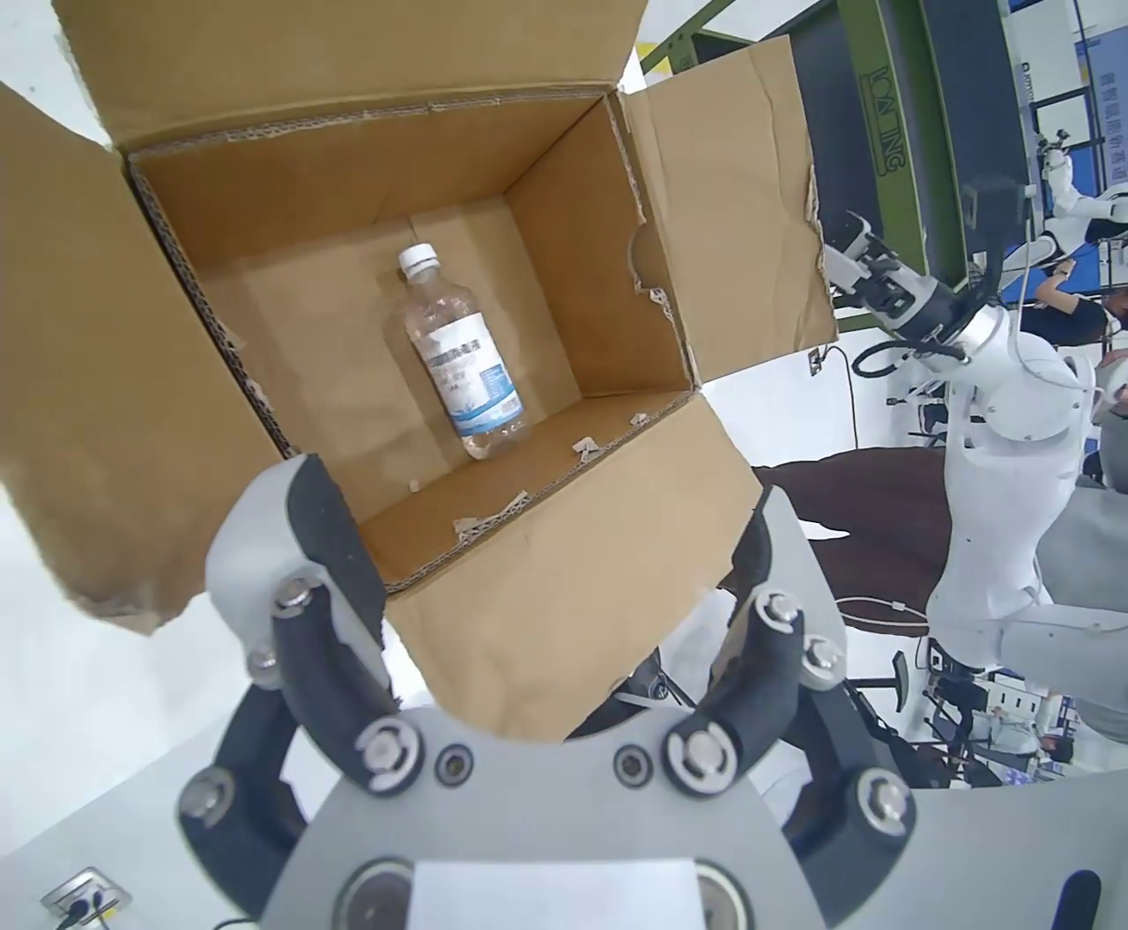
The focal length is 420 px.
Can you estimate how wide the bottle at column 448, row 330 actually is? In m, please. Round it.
about 0.06 metres
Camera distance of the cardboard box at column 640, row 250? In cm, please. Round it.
about 33 centimetres
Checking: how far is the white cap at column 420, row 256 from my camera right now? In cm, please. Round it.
about 33 centimetres
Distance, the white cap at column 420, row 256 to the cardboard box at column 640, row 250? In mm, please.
about 173 millimetres
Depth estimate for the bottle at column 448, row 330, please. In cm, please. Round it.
about 33 centimetres
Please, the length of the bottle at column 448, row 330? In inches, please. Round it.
about 7 inches
